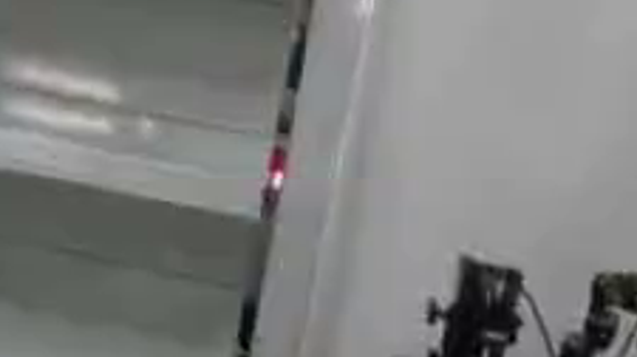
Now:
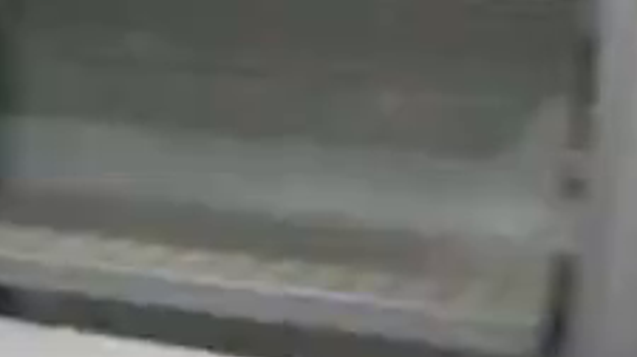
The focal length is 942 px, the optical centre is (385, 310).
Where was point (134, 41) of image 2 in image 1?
out of view
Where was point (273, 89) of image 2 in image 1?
out of view
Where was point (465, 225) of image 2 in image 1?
out of view
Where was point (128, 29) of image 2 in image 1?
out of view
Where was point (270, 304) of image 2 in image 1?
out of view
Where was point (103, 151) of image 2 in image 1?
out of view
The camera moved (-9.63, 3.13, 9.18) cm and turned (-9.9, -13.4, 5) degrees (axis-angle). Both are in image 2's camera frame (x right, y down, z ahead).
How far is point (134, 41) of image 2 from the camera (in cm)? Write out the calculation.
Same point in image 1: out of view, so can't triangulate
Estimated depth ≈ 141.5 cm
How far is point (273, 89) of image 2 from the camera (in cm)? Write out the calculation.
Same point in image 1: out of view, so can't triangulate
Estimated depth ≈ 138.2 cm
